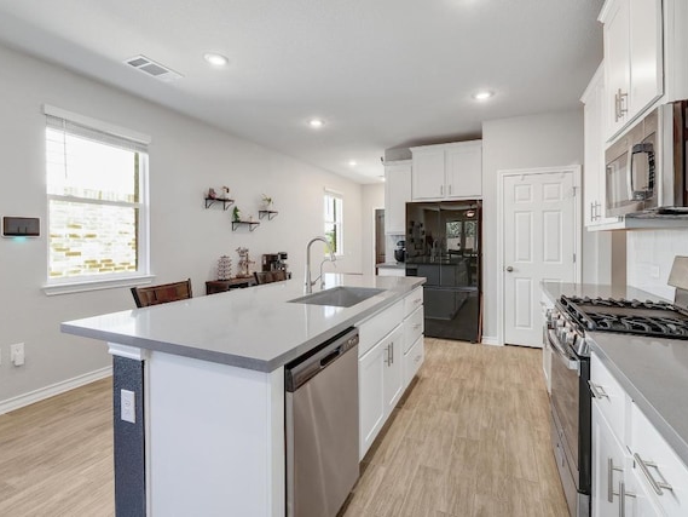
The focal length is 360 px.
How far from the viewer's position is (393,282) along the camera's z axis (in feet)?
9.36

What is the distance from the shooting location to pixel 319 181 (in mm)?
6617

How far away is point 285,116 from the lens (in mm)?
4021

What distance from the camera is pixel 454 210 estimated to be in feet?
14.3

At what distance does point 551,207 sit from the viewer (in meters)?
3.89

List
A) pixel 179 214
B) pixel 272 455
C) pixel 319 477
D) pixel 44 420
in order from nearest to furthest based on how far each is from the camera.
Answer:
pixel 272 455
pixel 319 477
pixel 44 420
pixel 179 214

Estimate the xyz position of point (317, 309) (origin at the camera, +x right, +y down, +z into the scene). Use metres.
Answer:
(-0.13, 0.25, 1.81)

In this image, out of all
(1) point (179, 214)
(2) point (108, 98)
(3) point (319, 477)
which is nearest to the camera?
(3) point (319, 477)

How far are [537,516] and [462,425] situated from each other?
31.0 inches

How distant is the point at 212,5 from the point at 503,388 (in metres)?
3.41

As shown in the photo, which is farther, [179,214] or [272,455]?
[179,214]

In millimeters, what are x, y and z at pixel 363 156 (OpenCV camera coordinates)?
(320, -1641, 5845)

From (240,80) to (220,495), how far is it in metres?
3.05

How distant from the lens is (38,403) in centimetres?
282

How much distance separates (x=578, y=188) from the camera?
12.4 feet

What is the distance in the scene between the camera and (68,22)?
235 centimetres

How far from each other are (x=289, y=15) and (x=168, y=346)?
2.08m

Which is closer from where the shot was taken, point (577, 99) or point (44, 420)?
point (44, 420)

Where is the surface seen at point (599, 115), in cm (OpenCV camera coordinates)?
(175, -98, 243)

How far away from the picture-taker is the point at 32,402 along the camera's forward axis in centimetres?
282

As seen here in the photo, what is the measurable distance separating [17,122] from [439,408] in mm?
3728

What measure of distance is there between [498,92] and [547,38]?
899 millimetres

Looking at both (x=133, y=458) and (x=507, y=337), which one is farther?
(x=507, y=337)
